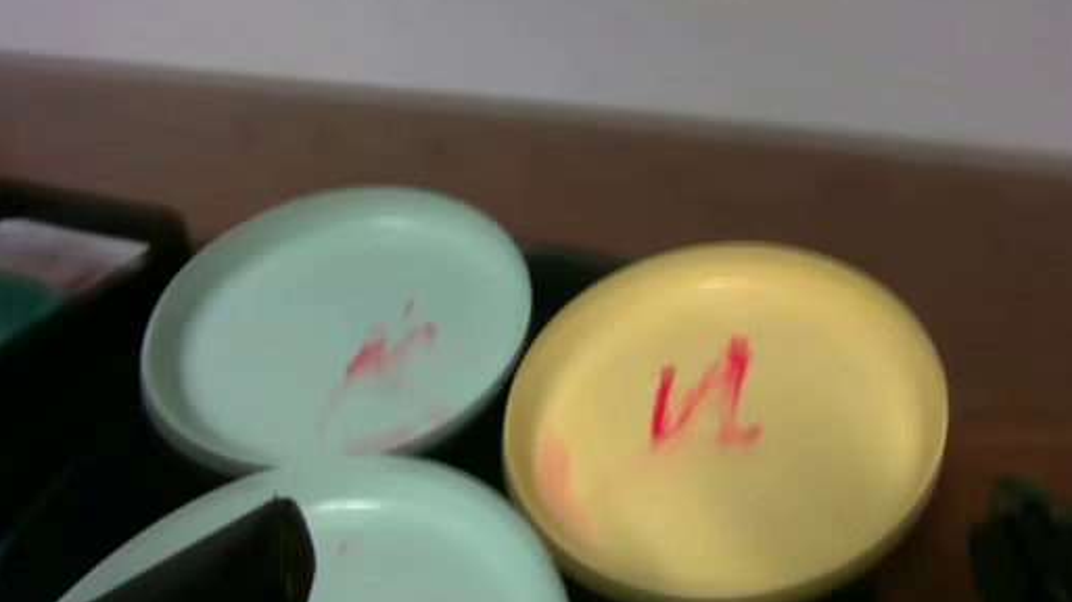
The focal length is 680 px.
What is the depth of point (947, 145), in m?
0.561
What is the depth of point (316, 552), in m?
0.263
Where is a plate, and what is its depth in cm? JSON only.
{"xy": [726, 408], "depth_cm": 30.4}
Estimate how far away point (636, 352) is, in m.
0.335
